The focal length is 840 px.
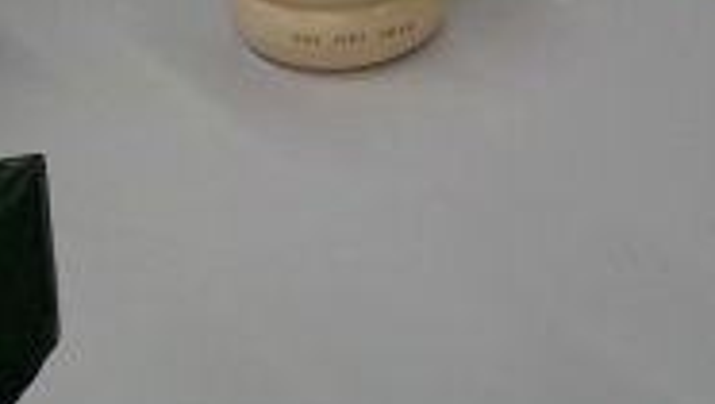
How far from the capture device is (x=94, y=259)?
0.293 meters

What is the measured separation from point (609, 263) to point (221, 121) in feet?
0.549

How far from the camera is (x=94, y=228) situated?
0.305 meters

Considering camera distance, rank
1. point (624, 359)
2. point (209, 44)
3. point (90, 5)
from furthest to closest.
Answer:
point (90, 5) → point (209, 44) → point (624, 359)

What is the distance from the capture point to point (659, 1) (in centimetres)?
40.7

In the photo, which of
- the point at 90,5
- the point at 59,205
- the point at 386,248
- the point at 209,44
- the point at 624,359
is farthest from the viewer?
the point at 90,5

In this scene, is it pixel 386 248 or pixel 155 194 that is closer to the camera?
pixel 386 248

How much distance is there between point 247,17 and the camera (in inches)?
14.65

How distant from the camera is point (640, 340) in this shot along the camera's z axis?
25.4cm

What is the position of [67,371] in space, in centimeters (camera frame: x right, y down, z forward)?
(-8.7, 5.0, 25.8)

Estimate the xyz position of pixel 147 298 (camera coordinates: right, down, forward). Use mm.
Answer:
(-68, 31, 278)

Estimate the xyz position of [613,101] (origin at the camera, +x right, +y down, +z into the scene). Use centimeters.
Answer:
(10.7, -4.2, 34.5)

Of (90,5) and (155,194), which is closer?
(155,194)

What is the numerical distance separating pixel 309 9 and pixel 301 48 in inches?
0.71

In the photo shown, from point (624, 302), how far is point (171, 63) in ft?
0.754

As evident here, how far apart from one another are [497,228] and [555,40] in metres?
0.131

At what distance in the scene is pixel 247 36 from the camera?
14.98 inches

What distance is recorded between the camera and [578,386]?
243 millimetres

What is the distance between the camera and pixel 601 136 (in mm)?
328

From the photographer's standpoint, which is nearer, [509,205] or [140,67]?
[509,205]

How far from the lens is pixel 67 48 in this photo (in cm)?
40.3

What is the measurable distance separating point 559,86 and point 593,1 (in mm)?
80
